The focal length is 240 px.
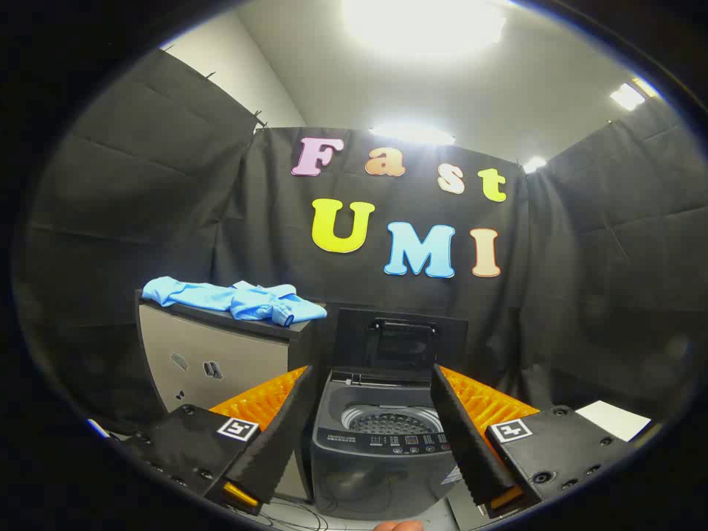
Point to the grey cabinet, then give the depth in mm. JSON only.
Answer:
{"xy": [220, 361], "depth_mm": 339}

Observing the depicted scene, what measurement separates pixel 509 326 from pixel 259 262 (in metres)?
1.334

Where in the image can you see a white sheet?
(612, 418)

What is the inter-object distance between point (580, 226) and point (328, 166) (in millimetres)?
1345

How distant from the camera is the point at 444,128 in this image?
2181 millimetres

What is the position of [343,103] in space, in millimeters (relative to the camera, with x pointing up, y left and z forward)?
(2047, 185, 2088)

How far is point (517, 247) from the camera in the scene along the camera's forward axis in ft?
3.535

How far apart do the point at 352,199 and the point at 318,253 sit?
367 mm

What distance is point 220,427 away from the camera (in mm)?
59

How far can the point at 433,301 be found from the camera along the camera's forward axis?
3.675 ft

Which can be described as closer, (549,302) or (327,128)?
(549,302)

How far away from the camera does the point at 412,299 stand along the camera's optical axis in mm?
1131

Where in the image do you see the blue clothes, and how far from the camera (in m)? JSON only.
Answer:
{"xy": [234, 298], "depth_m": 0.354}

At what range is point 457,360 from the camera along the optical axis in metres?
0.592

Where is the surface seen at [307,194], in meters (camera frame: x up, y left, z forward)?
(0.434, 0.256, 1.226)

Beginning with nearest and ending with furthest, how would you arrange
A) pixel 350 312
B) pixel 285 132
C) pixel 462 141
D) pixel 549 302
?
pixel 350 312, pixel 549 302, pixel 285 132, pixel 462 141

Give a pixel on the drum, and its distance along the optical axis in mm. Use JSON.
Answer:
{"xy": [389, 422], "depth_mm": 482}

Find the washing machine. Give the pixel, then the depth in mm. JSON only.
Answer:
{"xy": [377, 449], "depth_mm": 338}

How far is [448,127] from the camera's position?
213.0cm

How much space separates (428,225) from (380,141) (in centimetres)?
67.6

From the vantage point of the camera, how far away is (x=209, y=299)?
1.248 ft
